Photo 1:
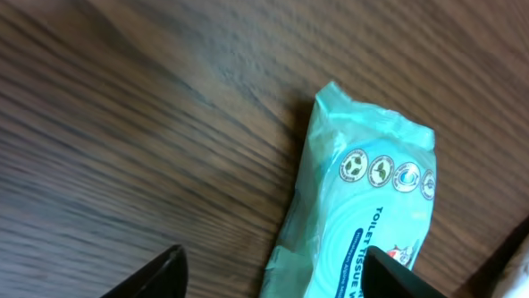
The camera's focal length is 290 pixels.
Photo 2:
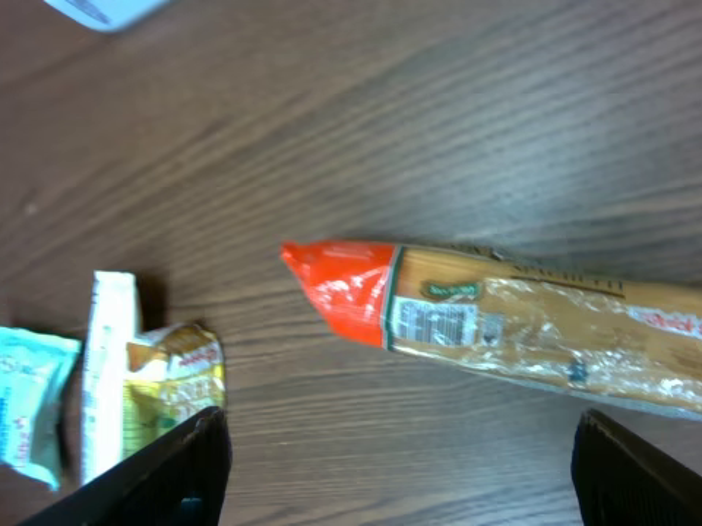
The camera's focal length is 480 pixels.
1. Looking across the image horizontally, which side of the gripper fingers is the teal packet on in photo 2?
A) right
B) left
B
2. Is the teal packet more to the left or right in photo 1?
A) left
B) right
B
